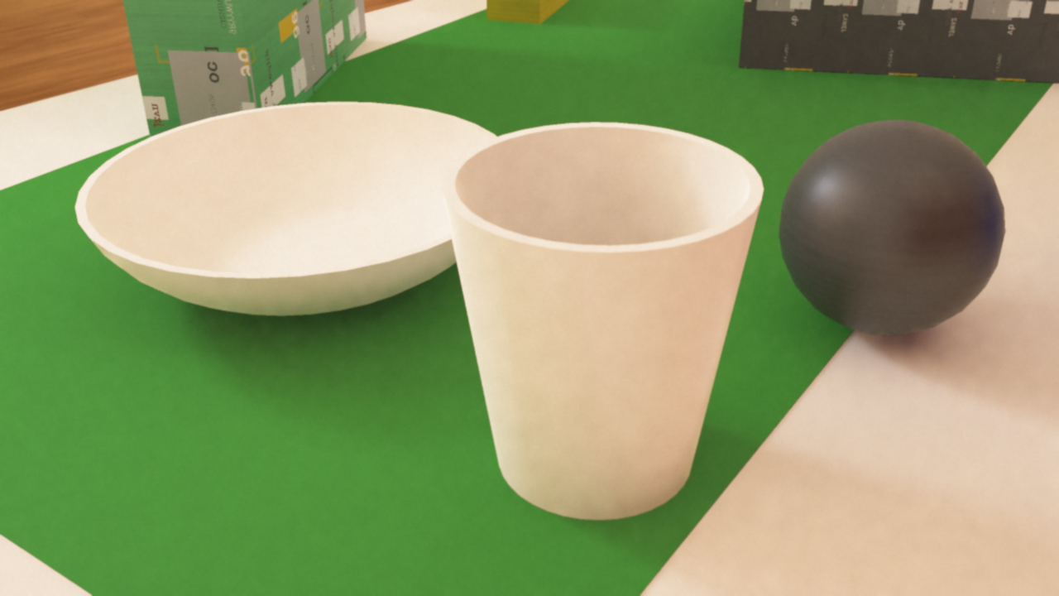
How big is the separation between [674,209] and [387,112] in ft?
0.616

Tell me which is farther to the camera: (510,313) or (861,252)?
(861,252)

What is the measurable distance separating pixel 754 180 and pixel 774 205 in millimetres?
186

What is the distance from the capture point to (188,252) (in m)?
0.386

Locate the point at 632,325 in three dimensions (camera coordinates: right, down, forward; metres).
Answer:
(0.022, 0.006, 0.231)

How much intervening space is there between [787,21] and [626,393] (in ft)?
1.244

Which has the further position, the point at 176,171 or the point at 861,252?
the point at 176,171

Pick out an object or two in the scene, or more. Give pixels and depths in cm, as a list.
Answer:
- cup (599,317): 23.0 cm
- ball (892,228): 30.3 cm

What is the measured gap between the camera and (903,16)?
0.552 meters

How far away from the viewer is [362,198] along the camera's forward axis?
425 mm

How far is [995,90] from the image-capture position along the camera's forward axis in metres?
0.546

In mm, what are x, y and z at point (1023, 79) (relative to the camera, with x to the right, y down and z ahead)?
(256, -113, 556)

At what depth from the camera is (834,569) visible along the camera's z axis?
0.254 m

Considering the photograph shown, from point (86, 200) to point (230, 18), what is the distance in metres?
0.134

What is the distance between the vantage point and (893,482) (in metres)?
0.281

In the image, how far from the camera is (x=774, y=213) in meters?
0.423

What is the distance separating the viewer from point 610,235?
29.2 cm

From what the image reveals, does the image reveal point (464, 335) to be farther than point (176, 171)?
No
